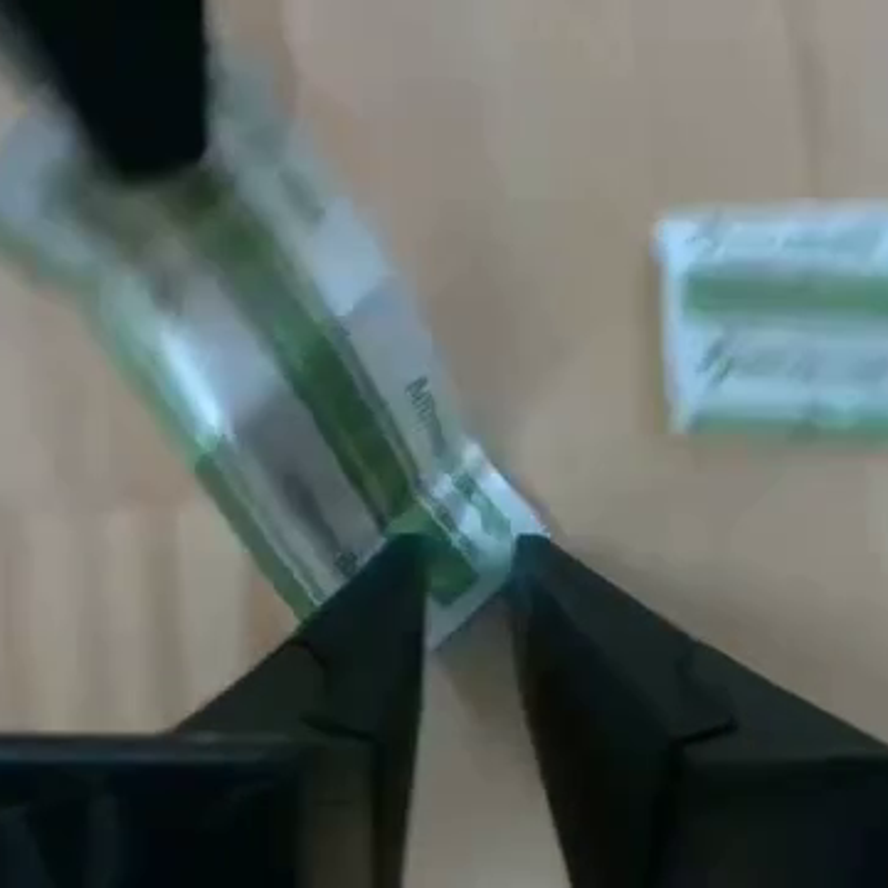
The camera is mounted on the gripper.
**Question:** According to the camera on the gripper, do we move up or down to point at the narrow green-white strip sachet located at (307, 371)? Answer in a sentence.
**Answer:** The gripper should go up.

**Question:** Estimate the camera's range to the narrow green-white strip sachet located at (307, 371). Report lengths in inches. Round it. Answer in a sentence.
**Answer:** It's roughly 4 inches from the lens.

**Question:** Am I to the right of the narrow green-white strip sachet located at (307, 371), meaning I should slide left?
**Answer:** yes

